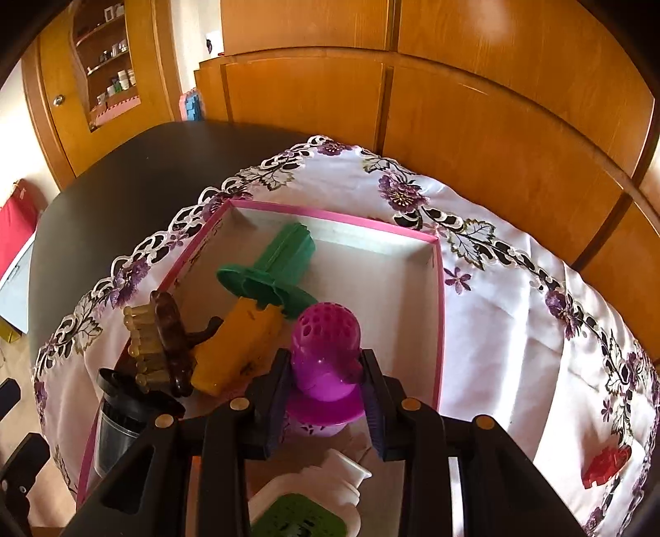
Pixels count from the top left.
<question>In this picture, how far from the camera is the spot at (234, 176)?
A: 0.835 m
B: 0.494 m
C: 0.292 m
D: 0.173 m</question>
<answer>C</answer>
<question>Now find how far the spot at (520, 334) is from the spot at (487, 245).
A: 0.048 m
B: 0.070 m
C: 0.103 m
D: 0.152 m</question>
<answer>C</answer>
<question>Given 0.6 m, is the spot at (221, 146) nearer the camera than that?
A: No
B: Yes</question>
<answer>B</answer>
<question>How far away does the spot at (234, 328) sit from the point where this was shot?
A: 0.141 m
B: 0.078 m
C: 0.044 m
D: 0.024 m</question>
<answer>A</answer>
<question>Estimate the distance from the camera to the spot at (496, 331).
A: 0.038 m
B: 0.171 m
C: 0.363 m
D: 0.081 m</question>
<answer>B</answer>
<question>Tell me the distance from the camera to the spot at (232, 314).
A: 0.149 m
B: 0.068 m</question>
<answer>A</answer>
